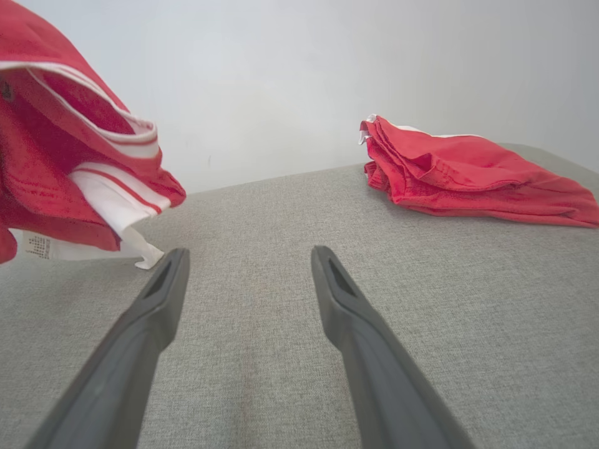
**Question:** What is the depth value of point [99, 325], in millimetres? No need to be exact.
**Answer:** 202

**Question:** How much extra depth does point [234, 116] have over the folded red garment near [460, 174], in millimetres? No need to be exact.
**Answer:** 262

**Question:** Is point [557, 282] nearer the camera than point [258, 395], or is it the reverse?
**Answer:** point [258, 395]

